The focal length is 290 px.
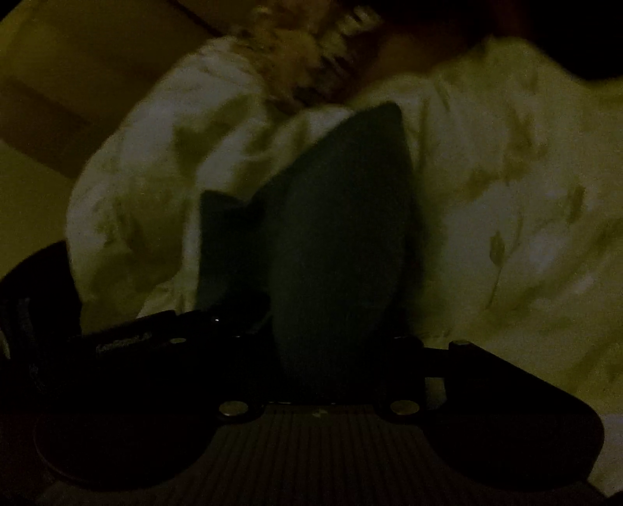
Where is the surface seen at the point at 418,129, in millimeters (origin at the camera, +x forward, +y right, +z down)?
(244, 98, -126)

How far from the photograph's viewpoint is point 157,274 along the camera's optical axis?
1.252ft

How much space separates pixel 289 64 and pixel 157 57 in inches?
46.74

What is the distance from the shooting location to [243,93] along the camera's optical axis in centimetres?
33.8

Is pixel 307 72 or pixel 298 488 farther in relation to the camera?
pixel 307 72

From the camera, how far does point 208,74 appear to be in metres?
0.38

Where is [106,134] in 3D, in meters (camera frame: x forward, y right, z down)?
(1.101, -1.085, -0.660)

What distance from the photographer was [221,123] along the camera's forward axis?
1.065 feet

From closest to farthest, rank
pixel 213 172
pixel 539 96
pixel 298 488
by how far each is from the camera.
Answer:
pixel 298 488, pixel 539 96, pixel 213 172

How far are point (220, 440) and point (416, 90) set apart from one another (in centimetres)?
34.8

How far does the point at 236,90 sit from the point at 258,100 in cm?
4.6

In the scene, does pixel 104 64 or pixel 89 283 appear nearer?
pixel 89 283

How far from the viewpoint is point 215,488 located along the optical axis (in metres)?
0.04

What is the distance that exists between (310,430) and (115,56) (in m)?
1.62

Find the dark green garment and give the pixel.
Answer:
(339, 234)

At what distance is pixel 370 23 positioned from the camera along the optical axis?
0.27 m

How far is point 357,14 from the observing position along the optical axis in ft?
0.92

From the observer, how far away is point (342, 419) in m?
0.06
